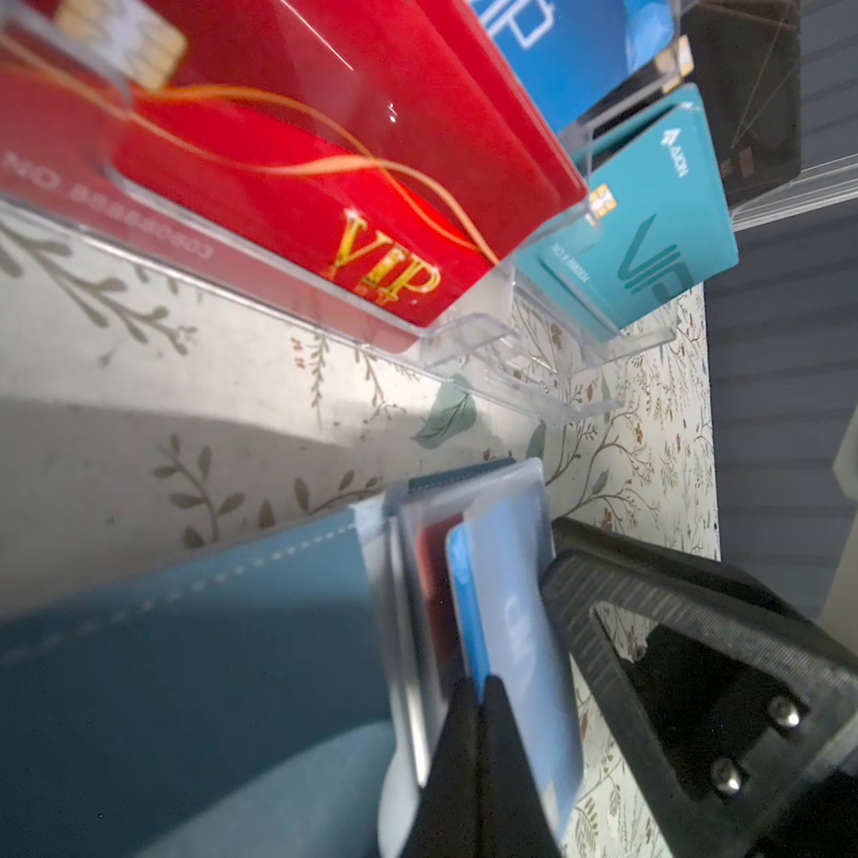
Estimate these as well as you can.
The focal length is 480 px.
The remaining forward travel before the fingers are even with the blue credit card located at (573, 48) is 0.057 meters.
With the gripper as reference, the blue credit card located at (573, 48) sits to the right.
